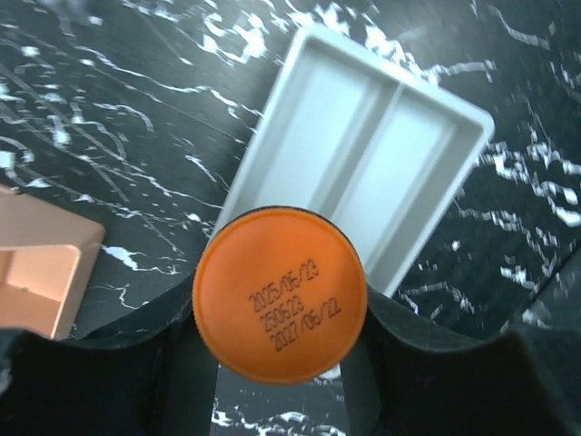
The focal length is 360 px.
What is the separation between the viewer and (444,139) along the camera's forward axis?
10.55 inches

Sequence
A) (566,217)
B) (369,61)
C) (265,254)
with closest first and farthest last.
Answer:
(265,254) → (369,61) → (566,217)

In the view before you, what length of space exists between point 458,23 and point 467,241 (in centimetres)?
16.8

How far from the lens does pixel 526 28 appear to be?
0.802 feet

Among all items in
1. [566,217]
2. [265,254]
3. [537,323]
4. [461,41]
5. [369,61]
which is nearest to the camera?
[265,254]

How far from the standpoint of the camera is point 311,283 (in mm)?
81

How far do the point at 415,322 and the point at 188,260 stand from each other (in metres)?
0.237

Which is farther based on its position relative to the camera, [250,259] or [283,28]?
[283,28]

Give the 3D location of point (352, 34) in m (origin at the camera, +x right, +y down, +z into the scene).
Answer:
(0.047, -0.126, 0.240)

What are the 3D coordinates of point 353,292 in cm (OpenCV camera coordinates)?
(1.6, 1.7, 8.3)

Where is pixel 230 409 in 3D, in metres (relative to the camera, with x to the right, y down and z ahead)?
(-0.054, 0.188, 0.353)

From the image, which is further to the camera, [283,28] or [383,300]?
[283,28]

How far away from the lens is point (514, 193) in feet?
0.946

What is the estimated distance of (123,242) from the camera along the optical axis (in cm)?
28.3

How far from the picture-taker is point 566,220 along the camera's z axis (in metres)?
0.300

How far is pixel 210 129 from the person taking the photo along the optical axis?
0.842 feet

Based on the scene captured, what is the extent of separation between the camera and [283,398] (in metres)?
0.352

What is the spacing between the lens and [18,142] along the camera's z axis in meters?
0.252

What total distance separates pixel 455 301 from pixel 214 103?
26.7 centimetres

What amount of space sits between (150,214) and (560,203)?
1.100 ft

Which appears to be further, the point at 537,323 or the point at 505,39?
the point at 537,323

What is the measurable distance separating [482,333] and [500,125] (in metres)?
0.195
